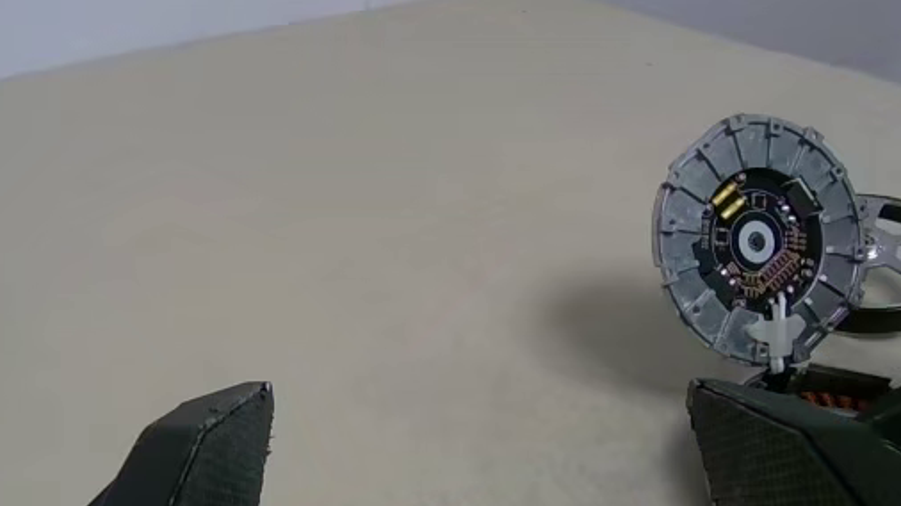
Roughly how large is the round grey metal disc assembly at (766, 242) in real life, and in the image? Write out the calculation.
True span ≈ 7.4 cm
Edge pixels: (681, 157), (843, 318)
Span in pixels = sqrt((843 - 681)^2 + (318 - 157)^2) = 228 px
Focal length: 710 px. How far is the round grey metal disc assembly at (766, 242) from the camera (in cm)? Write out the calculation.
Depth = focal length * true span / span in pixels = 710 * 7.4 / 228 = 23.0 cm
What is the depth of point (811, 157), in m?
0.225
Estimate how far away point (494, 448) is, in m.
0.245
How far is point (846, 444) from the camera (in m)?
0.074
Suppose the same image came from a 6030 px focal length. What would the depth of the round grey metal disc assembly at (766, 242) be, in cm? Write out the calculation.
Depth = focal length * true span / span in pixels = 6030 * 7.4 / 228 = 195.7 cm
